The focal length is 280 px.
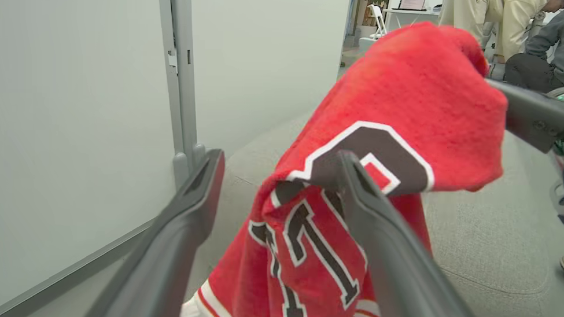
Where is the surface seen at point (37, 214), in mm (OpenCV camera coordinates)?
(-482, 110, 520)

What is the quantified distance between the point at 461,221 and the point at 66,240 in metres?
0.756

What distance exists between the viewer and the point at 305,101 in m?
1.267

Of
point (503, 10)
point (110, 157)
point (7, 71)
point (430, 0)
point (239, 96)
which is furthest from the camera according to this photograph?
point (430, 0)

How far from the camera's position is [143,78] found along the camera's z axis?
2.028 feet

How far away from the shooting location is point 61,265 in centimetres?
59.2

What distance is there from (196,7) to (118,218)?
0.554 meters

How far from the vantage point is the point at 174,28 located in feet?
2.129

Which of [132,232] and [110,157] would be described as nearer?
[110,157]

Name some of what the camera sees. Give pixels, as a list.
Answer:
- red jersey (410, 95)

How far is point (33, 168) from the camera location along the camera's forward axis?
0.492 m

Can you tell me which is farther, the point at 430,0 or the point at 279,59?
the point at 430,0

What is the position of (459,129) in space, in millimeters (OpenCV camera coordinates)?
(87, -14, 139)

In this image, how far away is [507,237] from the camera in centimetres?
38.1

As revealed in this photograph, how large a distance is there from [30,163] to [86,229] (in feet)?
0.655

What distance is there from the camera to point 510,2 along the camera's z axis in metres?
1.747

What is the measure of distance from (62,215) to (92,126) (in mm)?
200

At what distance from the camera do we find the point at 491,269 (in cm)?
34.6
